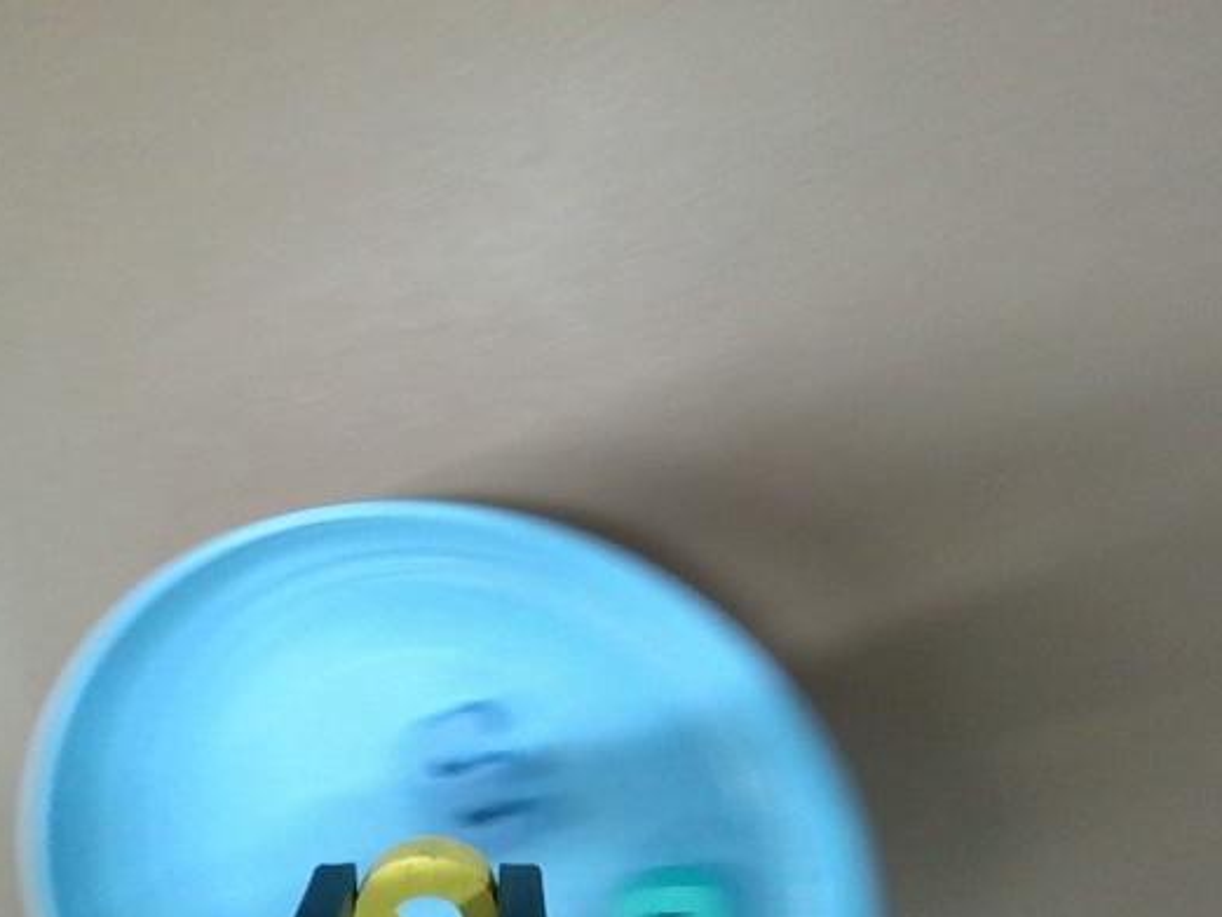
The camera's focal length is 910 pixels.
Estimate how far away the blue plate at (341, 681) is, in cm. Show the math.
True size ≈ 18.9 cm
Edges: (35, 747), (853, 790)
Apparent size = √((853 - 35)² + (790 - 747)²) = 819 px
Distance from the camera = focal length · true size / apparent size = 910 · 18.9 / 819 = 21.0 cm
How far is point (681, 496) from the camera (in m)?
0.20
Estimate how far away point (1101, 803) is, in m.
0.20
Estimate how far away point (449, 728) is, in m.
0.21
